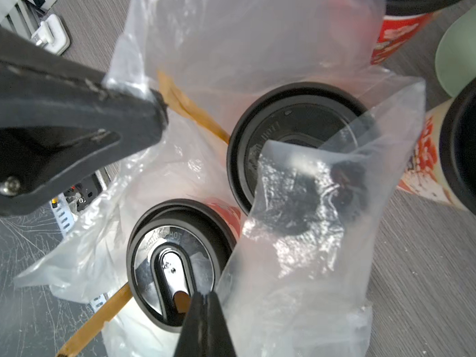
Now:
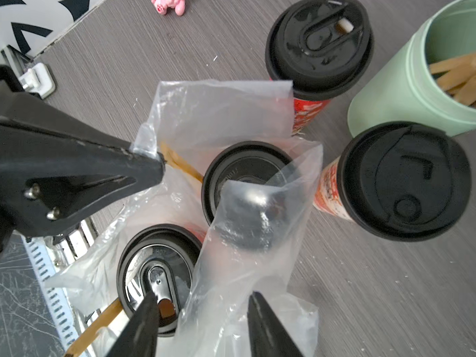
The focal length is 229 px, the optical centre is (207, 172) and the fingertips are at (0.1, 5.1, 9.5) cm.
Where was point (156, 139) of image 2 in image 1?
[143, 60]
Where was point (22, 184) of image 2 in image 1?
out of view
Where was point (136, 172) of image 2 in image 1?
[117, 123]
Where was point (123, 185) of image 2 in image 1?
[104, 145]
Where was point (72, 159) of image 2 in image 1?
out of view
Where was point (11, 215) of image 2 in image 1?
out of view
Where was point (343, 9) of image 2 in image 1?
out of view
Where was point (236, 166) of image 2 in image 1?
[278, 119]
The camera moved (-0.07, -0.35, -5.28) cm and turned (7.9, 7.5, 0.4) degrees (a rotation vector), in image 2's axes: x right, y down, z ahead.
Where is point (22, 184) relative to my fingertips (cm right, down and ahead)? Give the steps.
In image 1: out of view, so can't triangulate
Estimated depth: about 10.6 cm
Right of the camera = (x - centre x) * depth / focal length = (22 - 207) * 10.6 / 229 = -8.6 cm
Down from the camera = (y - centre y) * depth / focal length = (184 - 172) * 10.6 / 229 = 0.6 cm
From the fingertips = (right, down, depth) - fingertips = (-8.6, 0.6, 10.6) - (0.1, 5.1, 9.5) = (-8.7, -4.5, 1.1) cm
Between the fingers? no
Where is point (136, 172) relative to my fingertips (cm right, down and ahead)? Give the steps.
In image 1: (117, 123)
Lens distortion: small
With the camera's turn undone = (117, 123) rotated by (-7.9, -7.5, -0.4) degrees = (82, 154)
Disparity in x = 82 - 136 = -54 px
Pixels from centre = 82 - 207 = -125 px
Depth = (focal length * move right - pixels from centre * move ahead) / disparity = (229 * (-0.07) - (-125) * (-5.28)) / (-54) = (-16.03 - 660) / (-54) = -676.03 / (-54) = 12.5 cm
Right of the camera = (x - centre x) * depth / focal length = (136 - 207) * 12.5 / 229 = -3.9 cm
Down from the camera = (y - centre y) * depth / focal length = (172 - 172) * 12.5 / 229 = 0.0 cm
From the fingertips = (right, down, depth) - fingertips = (-3.9, 0.0, 12.5) - (0.1, 5.1, 9.5) = (-4.0, -5.1, 3.0) cm
Between the fingers? no
